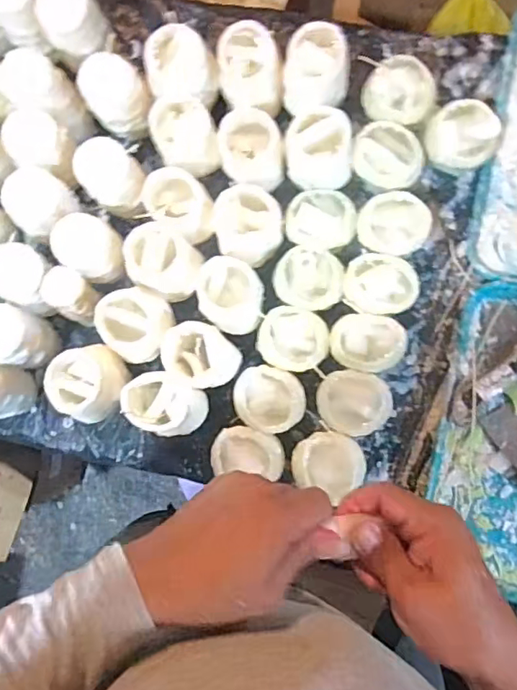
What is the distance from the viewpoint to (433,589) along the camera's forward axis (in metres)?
0.322

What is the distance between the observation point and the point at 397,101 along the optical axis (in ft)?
1.932

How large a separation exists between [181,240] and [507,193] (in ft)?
1.250

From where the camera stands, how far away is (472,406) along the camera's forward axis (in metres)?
0.595

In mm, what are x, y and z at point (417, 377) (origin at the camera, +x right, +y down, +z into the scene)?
(187, 38, 633)

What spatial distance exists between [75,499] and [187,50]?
1084mm

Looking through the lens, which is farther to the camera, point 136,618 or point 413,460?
point 413,460

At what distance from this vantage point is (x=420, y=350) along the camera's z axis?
2.088 ft

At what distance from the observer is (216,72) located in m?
0.603

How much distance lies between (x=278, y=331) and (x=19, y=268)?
0.936 ft

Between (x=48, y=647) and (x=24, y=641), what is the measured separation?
1.4 cm

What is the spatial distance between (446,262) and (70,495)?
1.063m

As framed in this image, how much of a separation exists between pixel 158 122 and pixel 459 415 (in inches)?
18.26

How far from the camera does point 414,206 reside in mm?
593

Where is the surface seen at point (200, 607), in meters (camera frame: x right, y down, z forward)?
(-0.033, 0.148, 0.304)

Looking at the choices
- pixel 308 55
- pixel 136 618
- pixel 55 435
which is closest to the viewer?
pixel 136 618

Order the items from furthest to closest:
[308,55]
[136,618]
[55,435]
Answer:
[55,435]
[308,55]
[136,618]

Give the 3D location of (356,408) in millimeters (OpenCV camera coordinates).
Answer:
(103, 66, 564)

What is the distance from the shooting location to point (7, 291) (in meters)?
0.578

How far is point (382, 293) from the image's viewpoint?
1.938 ft

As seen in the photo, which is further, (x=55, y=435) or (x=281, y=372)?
(x=55, y=435)

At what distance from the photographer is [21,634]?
0.976 feet
